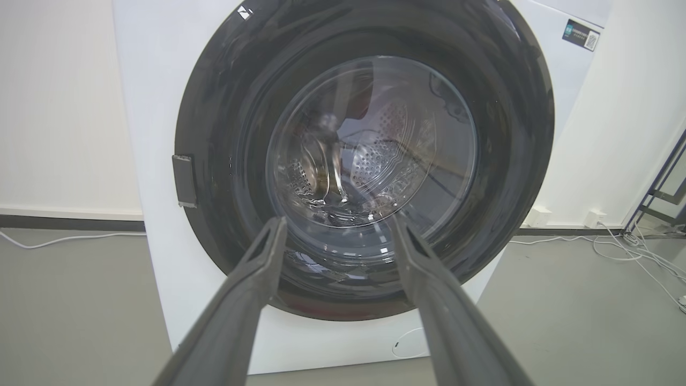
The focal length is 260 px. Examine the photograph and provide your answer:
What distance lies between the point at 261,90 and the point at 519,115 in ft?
1.060

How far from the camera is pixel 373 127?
1.197ft

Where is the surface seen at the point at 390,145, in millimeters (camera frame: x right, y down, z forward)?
(77, -59, 384)

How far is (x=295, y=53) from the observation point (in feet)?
0.875

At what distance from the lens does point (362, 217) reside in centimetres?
42.4

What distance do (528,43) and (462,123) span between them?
0.113 m

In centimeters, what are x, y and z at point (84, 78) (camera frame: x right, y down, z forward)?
(-76.2, -32.1, 74.6)

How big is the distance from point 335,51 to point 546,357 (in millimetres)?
868

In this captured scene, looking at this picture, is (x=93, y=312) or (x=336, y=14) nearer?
(x=336, y=14)

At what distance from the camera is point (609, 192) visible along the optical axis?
1079 mm

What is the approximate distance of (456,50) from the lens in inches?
11.43

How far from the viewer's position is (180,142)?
0.274m

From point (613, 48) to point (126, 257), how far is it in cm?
173.7

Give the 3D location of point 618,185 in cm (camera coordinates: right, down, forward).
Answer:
(122.7, 0.0, 107.2)

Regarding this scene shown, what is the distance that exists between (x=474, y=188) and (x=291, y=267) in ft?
0.981

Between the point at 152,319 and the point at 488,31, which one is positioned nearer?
the point at 488,31

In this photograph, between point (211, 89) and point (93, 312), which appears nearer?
point (211, 89)

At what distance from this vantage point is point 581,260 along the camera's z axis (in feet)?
3.244

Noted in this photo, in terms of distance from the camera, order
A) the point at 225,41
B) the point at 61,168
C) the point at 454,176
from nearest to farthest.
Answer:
1. the point at 225,41
2. the point at 454,176
3. the point at 61,168

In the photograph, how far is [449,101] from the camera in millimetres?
338

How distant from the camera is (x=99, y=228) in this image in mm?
932

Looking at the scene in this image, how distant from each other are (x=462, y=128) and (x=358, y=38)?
0.625 ft

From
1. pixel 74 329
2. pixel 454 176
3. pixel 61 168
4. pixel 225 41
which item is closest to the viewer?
pixel 225 41
